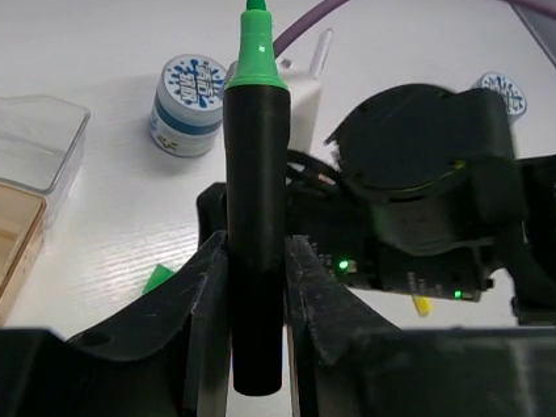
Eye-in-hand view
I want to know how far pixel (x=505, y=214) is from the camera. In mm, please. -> 210
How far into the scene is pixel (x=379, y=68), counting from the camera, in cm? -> 62.1
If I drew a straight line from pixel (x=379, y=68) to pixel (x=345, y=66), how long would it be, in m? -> 0.049
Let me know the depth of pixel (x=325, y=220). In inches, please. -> 11.0
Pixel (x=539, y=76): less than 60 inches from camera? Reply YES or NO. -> YES
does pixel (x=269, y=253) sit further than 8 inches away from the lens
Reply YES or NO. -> NO
